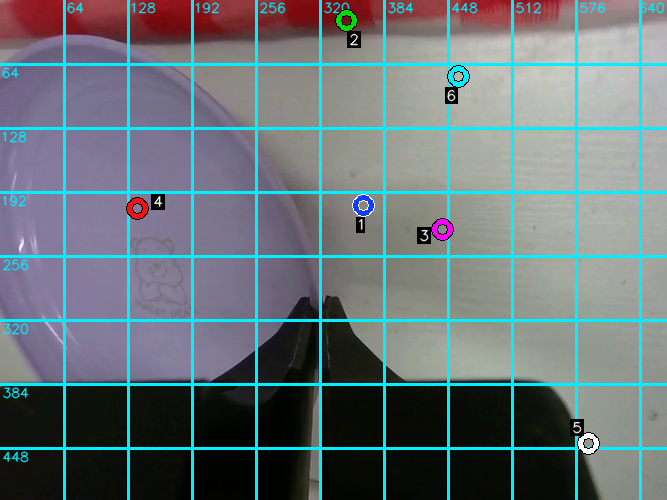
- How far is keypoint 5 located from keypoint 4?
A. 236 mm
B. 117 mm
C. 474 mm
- A
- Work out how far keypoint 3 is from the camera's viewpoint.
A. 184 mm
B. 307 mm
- A
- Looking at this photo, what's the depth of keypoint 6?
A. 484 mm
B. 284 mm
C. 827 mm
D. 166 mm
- D
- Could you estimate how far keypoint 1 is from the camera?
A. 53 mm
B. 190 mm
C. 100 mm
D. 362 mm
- B
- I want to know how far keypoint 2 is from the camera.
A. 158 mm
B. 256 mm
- A
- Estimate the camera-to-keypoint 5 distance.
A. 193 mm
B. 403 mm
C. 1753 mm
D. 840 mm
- A
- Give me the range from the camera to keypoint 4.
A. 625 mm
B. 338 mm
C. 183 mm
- C
